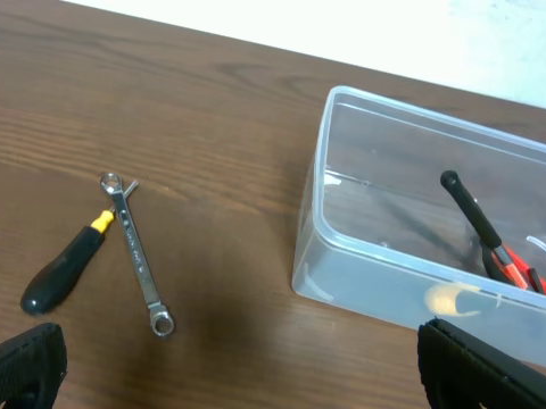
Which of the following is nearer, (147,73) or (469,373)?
(469,373)

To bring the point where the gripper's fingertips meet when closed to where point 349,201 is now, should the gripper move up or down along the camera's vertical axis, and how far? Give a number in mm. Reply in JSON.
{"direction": "up", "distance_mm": 37}

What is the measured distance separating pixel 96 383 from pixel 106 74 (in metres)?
0.389

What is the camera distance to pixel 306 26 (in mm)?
580

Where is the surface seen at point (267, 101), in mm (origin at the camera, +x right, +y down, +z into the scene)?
(-8, -140, 503)

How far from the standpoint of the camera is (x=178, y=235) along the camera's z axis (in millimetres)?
328

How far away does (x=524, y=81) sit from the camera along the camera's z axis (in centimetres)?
61.6

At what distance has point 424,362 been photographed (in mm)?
94

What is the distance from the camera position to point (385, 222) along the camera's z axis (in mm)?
390

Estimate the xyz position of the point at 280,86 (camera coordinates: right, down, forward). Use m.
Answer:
(0.010, -0.170, 0.536)

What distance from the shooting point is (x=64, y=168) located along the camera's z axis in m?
0.350

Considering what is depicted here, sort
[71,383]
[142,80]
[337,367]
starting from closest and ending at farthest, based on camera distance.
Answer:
1. [71,383]
2. [337,367]
3. [142,80]

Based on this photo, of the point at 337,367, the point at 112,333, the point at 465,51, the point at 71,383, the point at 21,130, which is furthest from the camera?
the point at 465,51

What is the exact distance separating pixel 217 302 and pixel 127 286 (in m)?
0.072

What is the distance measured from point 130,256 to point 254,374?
137 millimetres

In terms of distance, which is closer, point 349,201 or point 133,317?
point 133,317

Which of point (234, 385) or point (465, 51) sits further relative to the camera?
point (465, 51)

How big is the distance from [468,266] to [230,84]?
1.200 feet

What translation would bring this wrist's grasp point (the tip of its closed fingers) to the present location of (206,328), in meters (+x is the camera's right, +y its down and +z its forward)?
(-0.042, 0.060, 0.181)

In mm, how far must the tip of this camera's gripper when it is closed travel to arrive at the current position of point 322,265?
174

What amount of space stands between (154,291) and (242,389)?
97mm

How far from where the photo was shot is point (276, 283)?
318mm

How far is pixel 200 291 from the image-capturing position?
11.63 inches

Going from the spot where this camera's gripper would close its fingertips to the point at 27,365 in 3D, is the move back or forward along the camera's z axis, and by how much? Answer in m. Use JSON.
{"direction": "back", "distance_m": 0.017}

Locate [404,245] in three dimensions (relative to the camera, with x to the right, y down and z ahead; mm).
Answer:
(129, 41, 375)

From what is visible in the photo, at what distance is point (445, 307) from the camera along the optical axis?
278 mm

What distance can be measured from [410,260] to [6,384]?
0.223m
